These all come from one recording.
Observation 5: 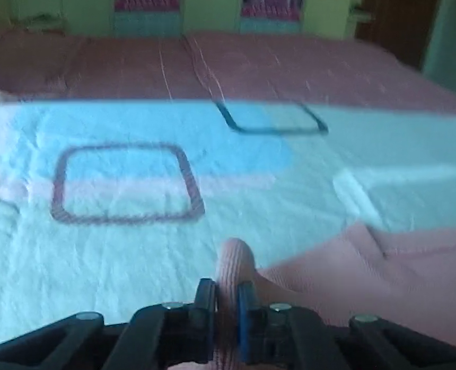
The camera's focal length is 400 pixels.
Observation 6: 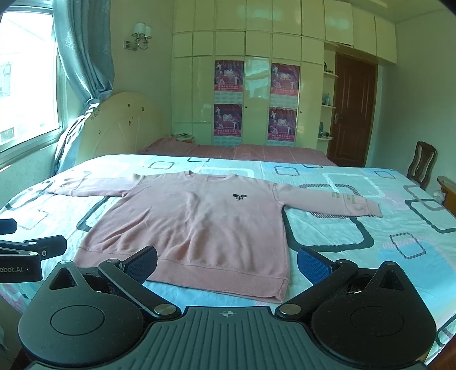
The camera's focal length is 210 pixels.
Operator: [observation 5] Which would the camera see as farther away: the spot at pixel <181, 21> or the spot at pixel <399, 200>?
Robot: spot at pixel <181, 21>
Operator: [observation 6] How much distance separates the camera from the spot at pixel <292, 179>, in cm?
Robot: 82.2
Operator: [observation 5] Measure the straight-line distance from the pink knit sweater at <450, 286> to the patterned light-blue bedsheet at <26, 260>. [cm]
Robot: 26.9
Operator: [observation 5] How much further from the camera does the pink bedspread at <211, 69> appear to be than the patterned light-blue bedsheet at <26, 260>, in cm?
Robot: 102.8
